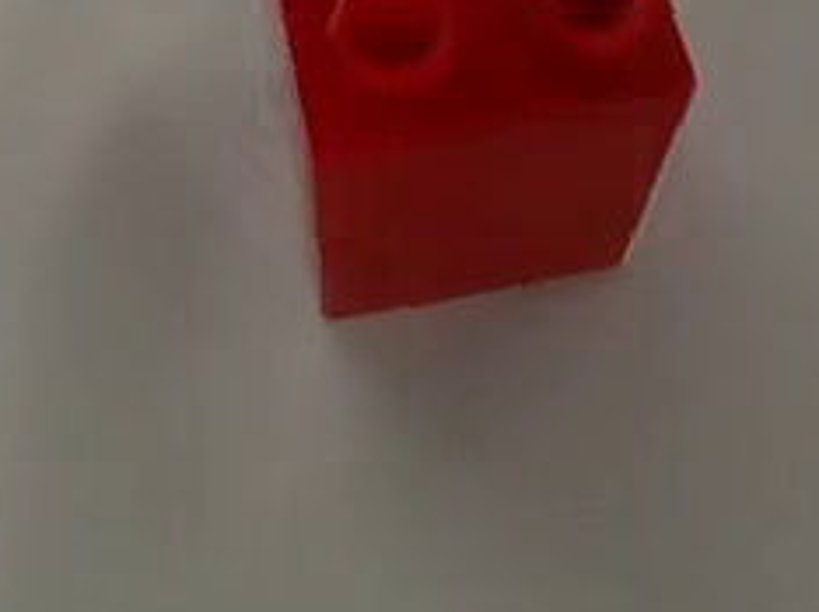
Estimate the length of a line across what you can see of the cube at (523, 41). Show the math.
Real size ≈ 3.2 cm
Endpoints: (296, 77), (676, 17)
Apparent size = √((676 − 296)² + (77 − 17)²) = 385 px
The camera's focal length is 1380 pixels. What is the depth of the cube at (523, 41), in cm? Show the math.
Distance from the camera = focal length × real size / apparent size = 1380 × 3.2 / 385 = 11.5 cm
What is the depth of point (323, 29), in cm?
11.4
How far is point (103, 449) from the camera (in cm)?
12.9
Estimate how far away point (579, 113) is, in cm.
11.1
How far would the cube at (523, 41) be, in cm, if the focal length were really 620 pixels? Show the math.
Distance from the camera = focal length × real size / apparent size = 620 × 3.2 / 385 = 5.2 cm
